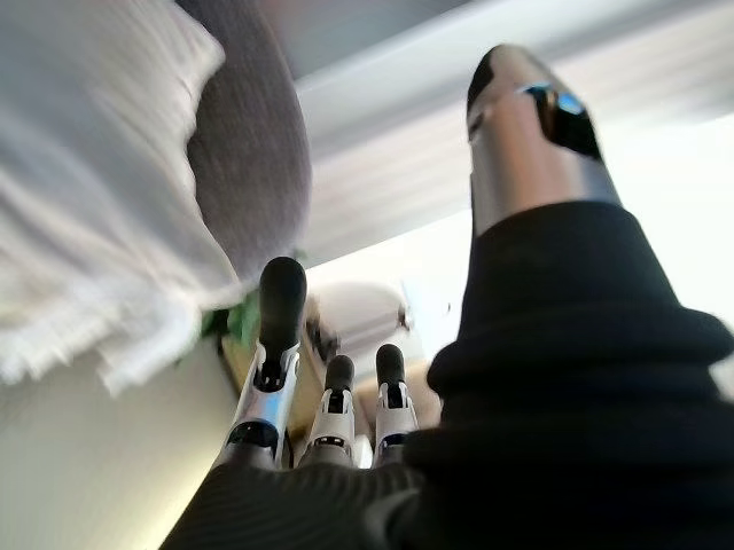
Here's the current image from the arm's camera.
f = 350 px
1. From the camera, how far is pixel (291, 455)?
From the viewpoint of this photo, pixel (291, 455) is 1.555 metres away.
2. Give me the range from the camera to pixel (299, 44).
The camera is separated from pixel (299, 44) by 0.744 metres.
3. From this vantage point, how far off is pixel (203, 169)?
The camera is separated from pixel (203, 169) by 0.526 metres.
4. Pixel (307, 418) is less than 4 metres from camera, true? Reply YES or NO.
YES.
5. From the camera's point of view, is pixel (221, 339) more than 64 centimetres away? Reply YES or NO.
YES.
